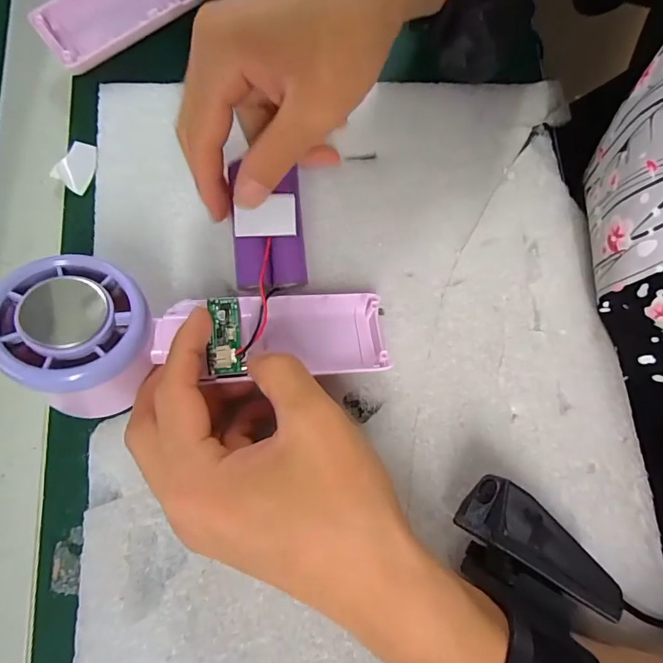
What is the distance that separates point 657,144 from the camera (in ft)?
0.606

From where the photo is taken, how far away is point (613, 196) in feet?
0.688

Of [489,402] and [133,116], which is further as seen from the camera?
[133,116]

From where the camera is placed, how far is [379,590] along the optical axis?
0.453 ft

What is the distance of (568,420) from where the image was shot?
22.1 centimetres

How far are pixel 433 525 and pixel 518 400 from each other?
3.06 inches

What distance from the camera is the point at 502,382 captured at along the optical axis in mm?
223

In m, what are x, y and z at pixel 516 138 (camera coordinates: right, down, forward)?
(0.115, -0.119, 0.263)

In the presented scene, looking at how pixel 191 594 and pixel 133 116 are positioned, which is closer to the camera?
pixel 191 594

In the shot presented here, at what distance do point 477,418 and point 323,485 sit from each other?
0.110m

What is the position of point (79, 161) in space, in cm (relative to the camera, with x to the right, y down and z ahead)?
(-14.8, -10.0, 25.0)

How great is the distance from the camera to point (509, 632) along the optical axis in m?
0.144

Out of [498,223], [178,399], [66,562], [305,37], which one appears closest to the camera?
[178,399]

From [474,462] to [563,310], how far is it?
0.320 ft

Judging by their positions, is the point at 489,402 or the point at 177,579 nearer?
the point at 177,579

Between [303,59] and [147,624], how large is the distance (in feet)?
0.842

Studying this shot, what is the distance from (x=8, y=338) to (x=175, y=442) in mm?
74

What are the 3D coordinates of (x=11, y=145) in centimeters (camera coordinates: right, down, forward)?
(-18.6, -10.8, 24.9)

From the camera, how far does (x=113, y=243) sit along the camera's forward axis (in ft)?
0.757

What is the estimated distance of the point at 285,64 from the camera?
0.177 metres

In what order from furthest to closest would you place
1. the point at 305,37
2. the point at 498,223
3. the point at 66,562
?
the point at 498,223, the point at 66,562, the point at 305,37

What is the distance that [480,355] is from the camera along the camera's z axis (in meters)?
0.226

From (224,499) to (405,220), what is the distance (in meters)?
0.177
